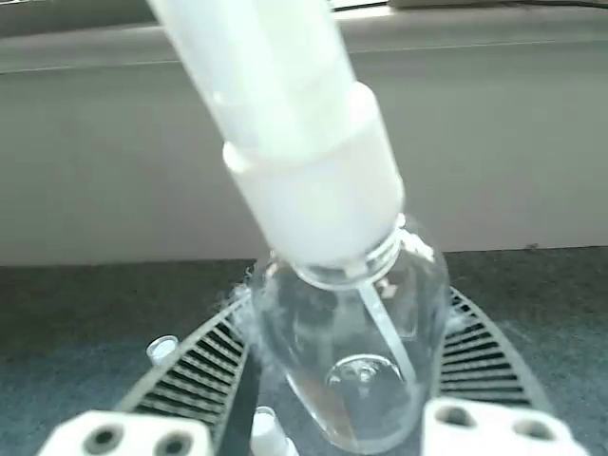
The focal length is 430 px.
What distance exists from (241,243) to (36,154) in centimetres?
22.6

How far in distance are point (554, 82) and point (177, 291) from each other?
0.420m

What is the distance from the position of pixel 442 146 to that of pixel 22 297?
491 mm

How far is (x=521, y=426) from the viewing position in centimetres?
7.1

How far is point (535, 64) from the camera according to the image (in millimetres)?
354

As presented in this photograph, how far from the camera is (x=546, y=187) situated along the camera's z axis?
432 mm

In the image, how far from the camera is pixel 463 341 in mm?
96

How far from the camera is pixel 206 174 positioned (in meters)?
0.438

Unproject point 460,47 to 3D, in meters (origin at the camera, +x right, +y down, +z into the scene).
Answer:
(0.114, -0.132, 0.315)

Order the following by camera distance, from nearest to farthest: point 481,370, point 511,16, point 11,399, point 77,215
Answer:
point 481,370 < point 511,16 < point 11,399 < point 77,215

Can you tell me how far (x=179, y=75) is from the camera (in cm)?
37.2

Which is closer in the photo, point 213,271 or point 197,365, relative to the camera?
point 197,365

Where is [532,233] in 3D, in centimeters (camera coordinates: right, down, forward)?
(24.9, 0.7, 46.9)

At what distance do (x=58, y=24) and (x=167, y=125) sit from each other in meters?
0.113

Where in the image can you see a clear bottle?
(351, 381)

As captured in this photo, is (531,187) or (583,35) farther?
(531,187)

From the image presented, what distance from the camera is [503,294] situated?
0.438 meters

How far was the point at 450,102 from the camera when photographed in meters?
0.378
